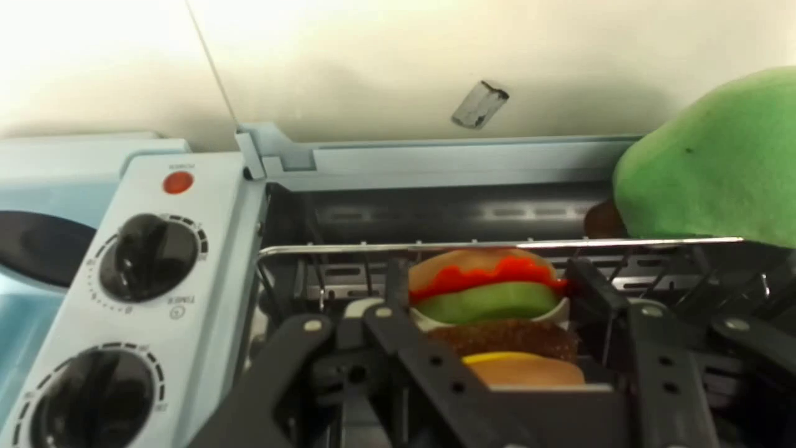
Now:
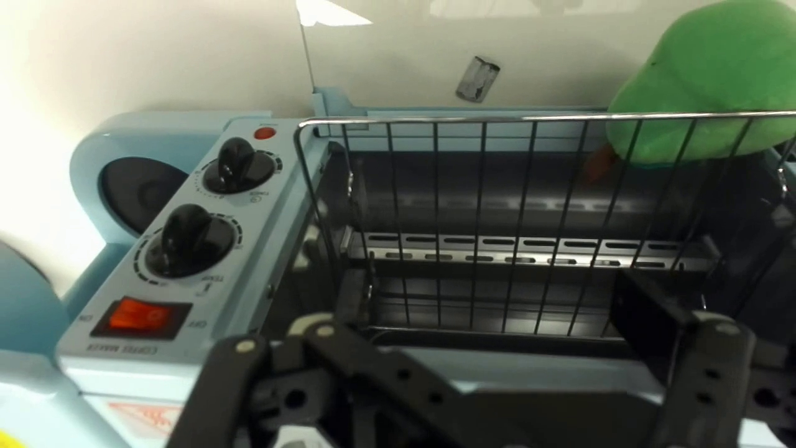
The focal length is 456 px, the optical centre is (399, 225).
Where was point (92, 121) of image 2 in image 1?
out of view
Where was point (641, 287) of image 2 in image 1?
on the gripper
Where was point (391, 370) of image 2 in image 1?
on the gripper
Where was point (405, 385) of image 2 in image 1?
on the gripper
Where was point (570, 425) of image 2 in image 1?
on the gripper
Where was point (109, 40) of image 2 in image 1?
out of view
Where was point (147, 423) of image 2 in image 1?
out of view
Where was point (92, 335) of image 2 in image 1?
out of view
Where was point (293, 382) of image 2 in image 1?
on the gripper
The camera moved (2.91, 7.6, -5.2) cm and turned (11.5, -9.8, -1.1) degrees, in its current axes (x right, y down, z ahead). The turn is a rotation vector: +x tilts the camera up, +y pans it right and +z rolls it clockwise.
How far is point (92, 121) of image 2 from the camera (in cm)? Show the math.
Same point in image 1: out of view, so can't triangulate
Depth by eye ~ 33.2 cm
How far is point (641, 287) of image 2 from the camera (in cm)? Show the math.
Same point in image 1: it moves with the camera, so can't triangulate
Depth by eye ~ 13.9 cm
